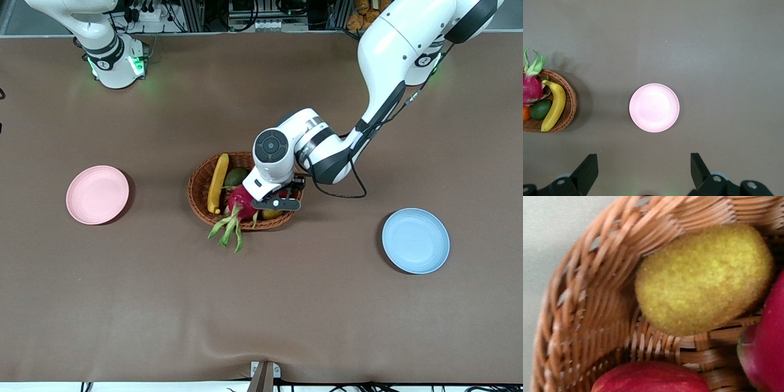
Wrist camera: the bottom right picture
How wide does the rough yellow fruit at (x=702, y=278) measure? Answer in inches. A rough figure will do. 2 in
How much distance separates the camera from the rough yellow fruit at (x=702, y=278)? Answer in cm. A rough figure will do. 13 cm
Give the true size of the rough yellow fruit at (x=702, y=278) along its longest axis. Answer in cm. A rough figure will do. 6 cm
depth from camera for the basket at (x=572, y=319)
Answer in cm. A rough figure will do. 15 cm
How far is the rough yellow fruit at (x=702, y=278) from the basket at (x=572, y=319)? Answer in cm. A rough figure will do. 6 cm
